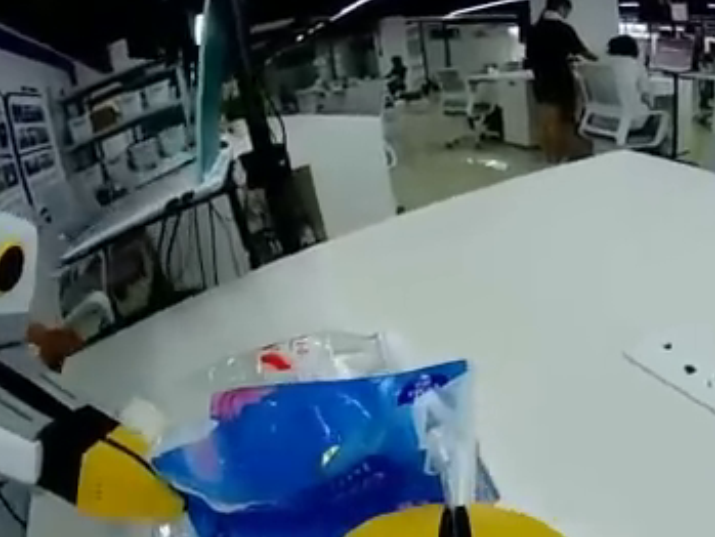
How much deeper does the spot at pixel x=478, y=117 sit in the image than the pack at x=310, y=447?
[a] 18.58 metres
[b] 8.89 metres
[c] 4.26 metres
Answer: [c]
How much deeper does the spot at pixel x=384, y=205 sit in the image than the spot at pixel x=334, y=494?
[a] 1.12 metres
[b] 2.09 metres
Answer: [b]
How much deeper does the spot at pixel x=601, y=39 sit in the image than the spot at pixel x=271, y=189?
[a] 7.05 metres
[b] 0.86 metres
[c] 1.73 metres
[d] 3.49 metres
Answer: [d]
